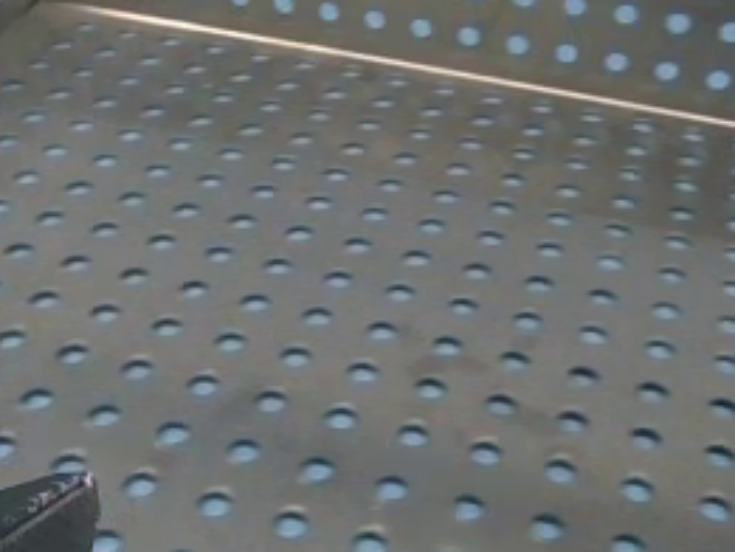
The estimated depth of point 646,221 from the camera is 31.3 cm.
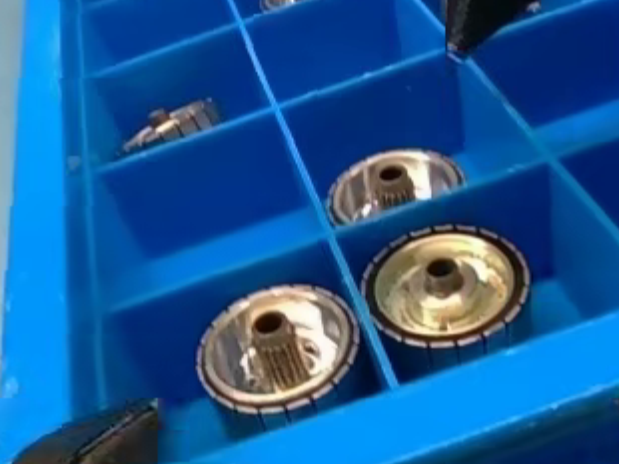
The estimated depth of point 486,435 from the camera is 10.4 cm.
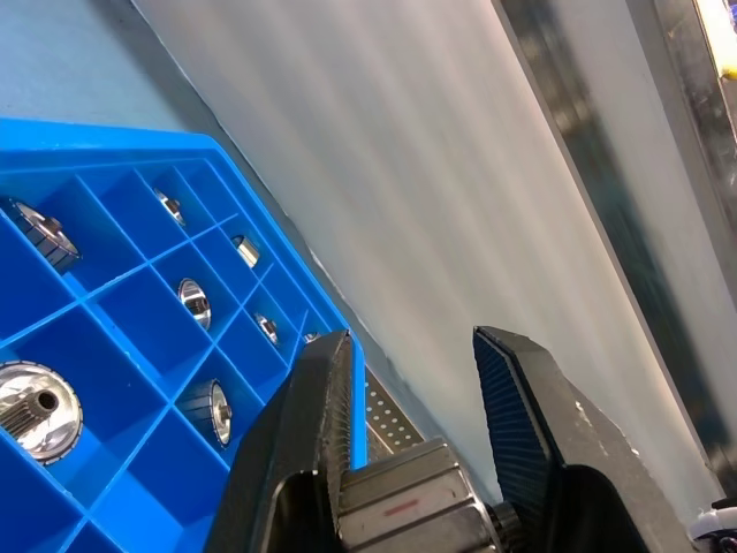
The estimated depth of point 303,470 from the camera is 6.2 cm.
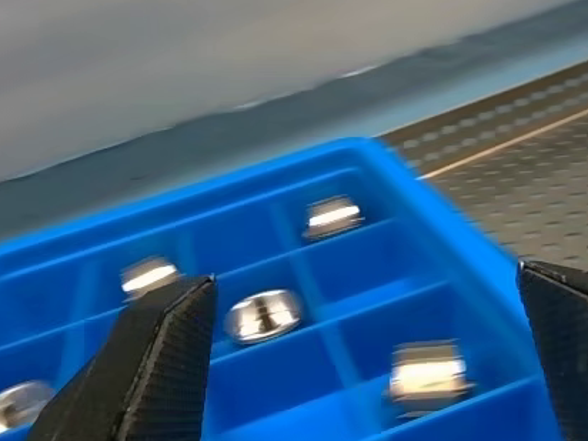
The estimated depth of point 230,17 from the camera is 54.4 cm.
